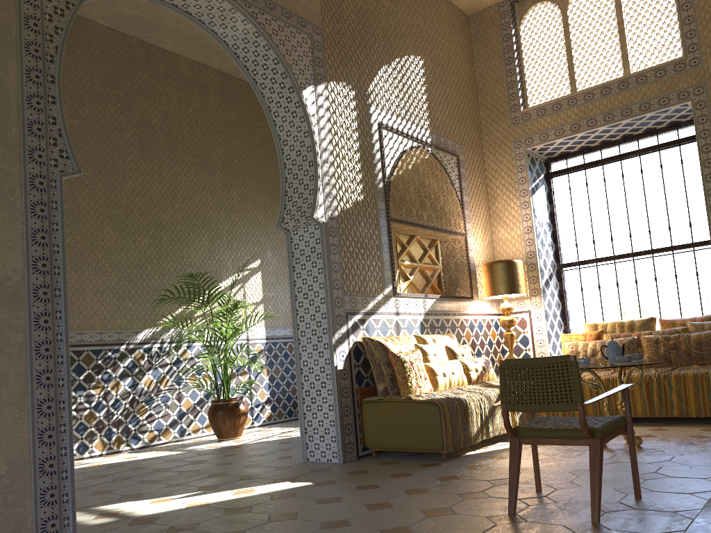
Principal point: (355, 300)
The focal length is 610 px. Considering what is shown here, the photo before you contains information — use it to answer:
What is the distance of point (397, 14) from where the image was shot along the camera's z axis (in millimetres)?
10211

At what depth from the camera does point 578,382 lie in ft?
14.9

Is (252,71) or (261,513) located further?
(252,71)

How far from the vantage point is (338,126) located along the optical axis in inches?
338

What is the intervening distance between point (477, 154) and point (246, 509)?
28.0 ft

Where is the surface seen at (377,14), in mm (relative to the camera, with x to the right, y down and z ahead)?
(346, -4529, 9734)

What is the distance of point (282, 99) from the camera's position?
26.9 ft

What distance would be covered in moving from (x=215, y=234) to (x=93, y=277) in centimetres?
298

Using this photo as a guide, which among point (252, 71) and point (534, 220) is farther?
point (534, 220)

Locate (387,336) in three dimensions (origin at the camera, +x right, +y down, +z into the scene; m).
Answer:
(0.45, 0.51, 8.66)

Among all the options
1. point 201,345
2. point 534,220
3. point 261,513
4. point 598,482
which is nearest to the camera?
point 598,482

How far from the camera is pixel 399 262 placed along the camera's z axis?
9800 millimetres

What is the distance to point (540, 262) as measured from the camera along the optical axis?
11.5m

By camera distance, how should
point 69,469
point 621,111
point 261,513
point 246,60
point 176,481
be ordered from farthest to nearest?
1. point 621,111
2. point 246,60
3. point 176,481
4. point 261,513
5. point 69,469

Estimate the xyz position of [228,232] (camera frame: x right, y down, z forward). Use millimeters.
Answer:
(-2769, -1501, 13433)

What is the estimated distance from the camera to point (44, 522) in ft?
16.1

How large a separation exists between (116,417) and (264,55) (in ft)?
22.1

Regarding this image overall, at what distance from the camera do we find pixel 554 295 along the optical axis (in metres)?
11.8

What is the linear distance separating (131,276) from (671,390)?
9.24 metres

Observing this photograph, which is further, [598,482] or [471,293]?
[471,293]

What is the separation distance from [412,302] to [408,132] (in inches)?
111

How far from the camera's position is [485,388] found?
8698 mm

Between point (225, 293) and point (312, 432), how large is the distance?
5.30 metres
